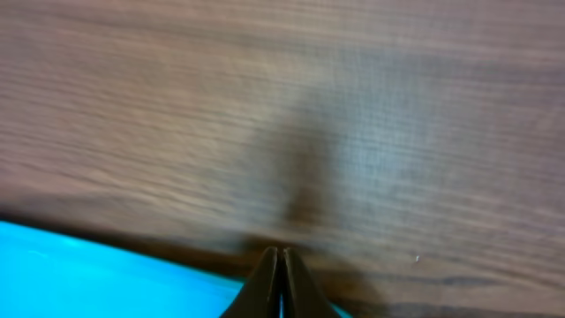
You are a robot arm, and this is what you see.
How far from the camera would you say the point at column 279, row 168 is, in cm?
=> 13.9 cm
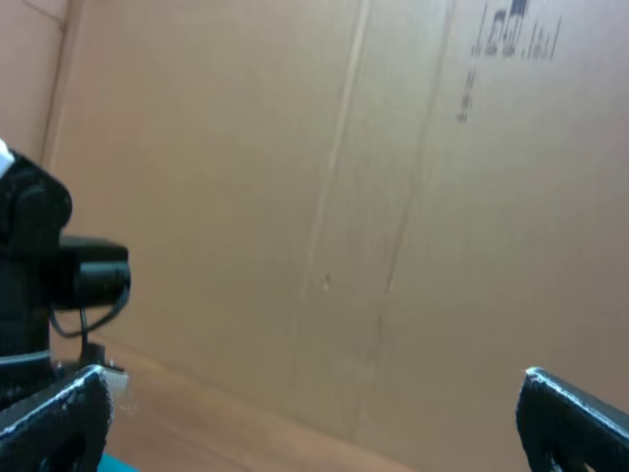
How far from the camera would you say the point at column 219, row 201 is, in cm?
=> 77.5 cm
